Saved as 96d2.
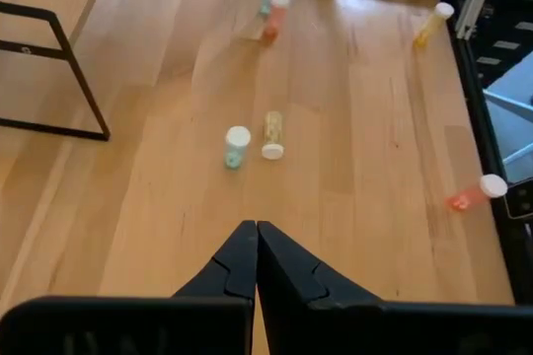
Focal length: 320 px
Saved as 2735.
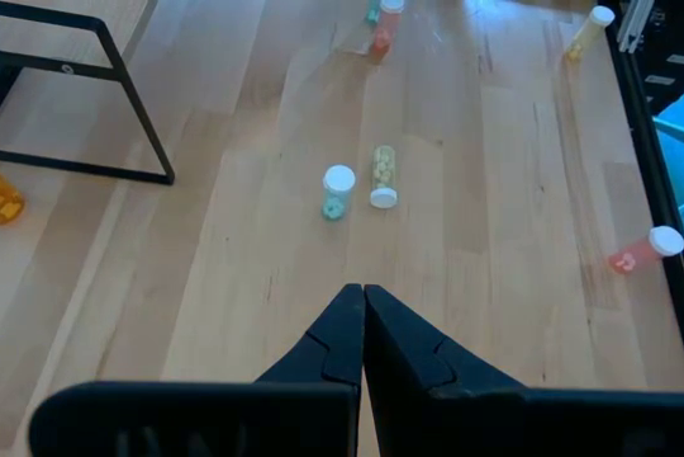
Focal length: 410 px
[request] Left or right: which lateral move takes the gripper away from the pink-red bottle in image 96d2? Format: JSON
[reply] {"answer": "left"}
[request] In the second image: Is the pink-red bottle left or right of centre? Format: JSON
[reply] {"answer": "right"}
